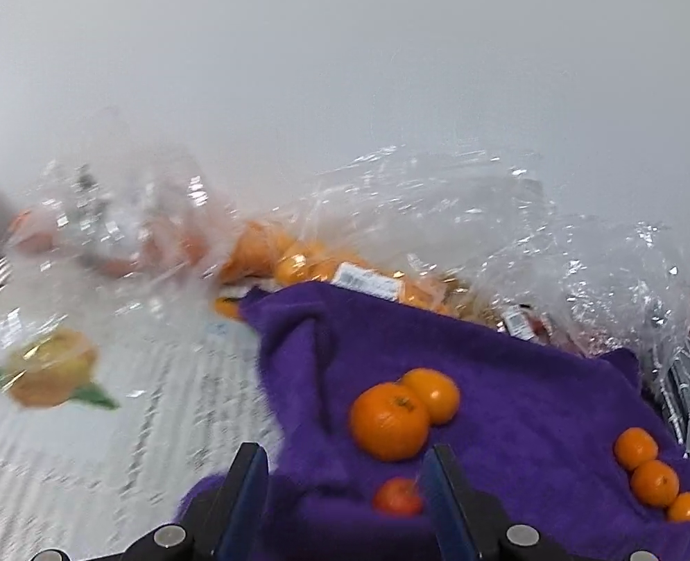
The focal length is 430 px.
Question: How far back from the lens is pixel x=374, y=92?
A. 288.6 cm
B. 151.4 cm
C. 79.4 cm
D. 41.6 cm
Answer: D

Question: Between pixel x=363, y=408 and pixel x=32, y=174, how far is it?
A. 20.9 cm
B. 97.1 cm
C. 208.9 cm
D. 45.1 cm
Answer: D

Question: between pixel x=480, y=292 and pixel x=363, y=408 which is further from camera
A. pixel x=363, y=408
B. pixel x=480, y=292
Answer: B

Question: From the camera, how far is pixel x=625, y=435?
A. 27.9 cm
B. 15.8 cm
C. 9.0 cm
Answer: A

Question: the depth at pixel x=290, y=248?
A. 54.3 cm
B. 38.5 cm
Answer: B

Question: Is pixel x=32, y=174 nearer than 76 cm to the camera or not?
A. Yes
B. No
Answer: A

